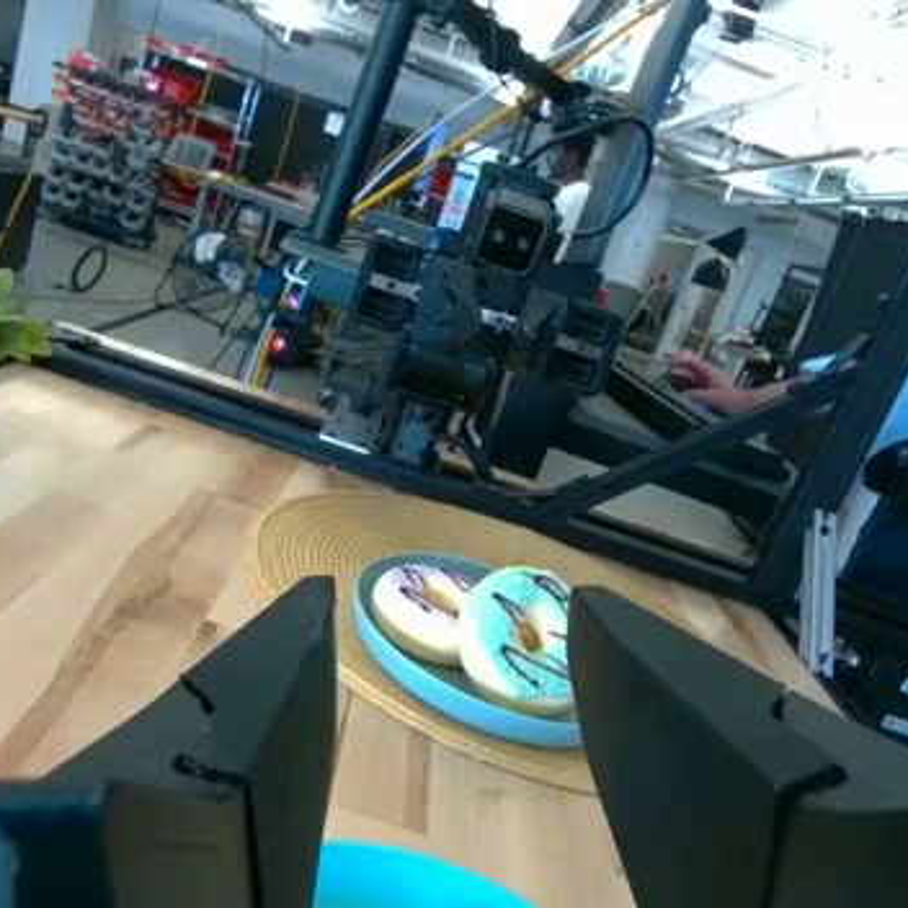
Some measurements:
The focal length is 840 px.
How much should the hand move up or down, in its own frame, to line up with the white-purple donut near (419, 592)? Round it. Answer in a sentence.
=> Shift 0.16 m down.
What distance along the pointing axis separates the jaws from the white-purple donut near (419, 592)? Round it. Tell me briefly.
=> Roughly 0.30 m ahead of the tips.
